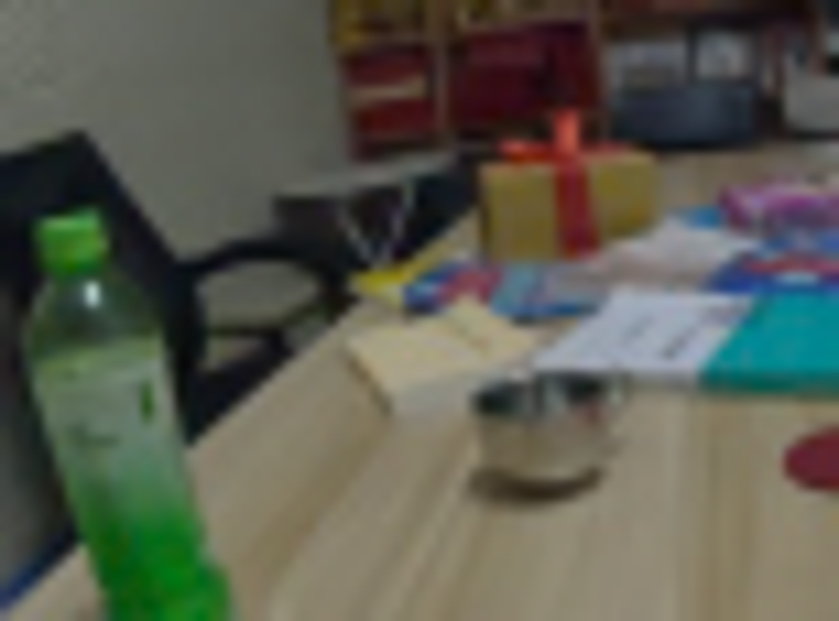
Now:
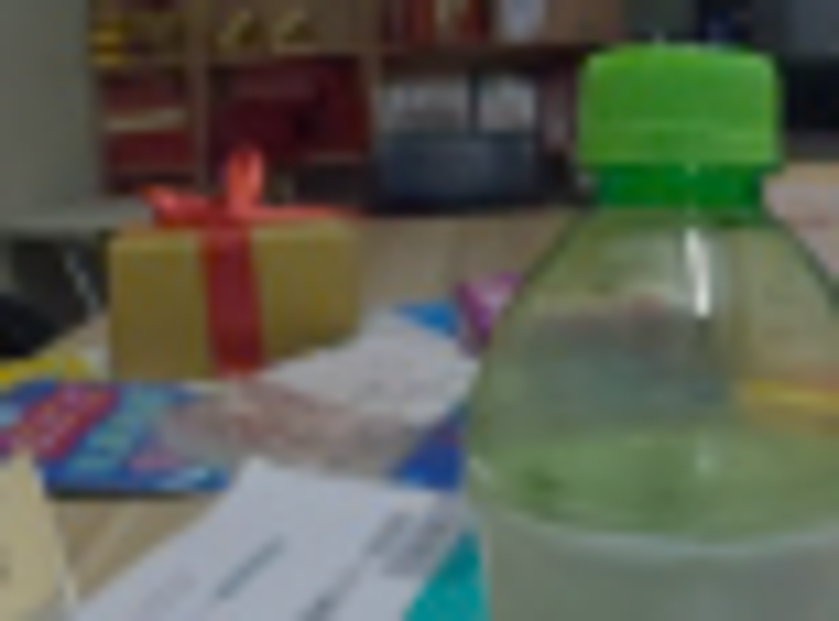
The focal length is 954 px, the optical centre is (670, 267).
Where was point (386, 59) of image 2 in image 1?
[608, 24]
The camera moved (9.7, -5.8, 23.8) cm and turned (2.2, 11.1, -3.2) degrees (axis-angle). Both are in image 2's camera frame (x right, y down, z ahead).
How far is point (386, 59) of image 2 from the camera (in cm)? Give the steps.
In image 1: (608, 24)
Lens distortion: too large to triangulate
Depth by eye ≈ 324.6 cm
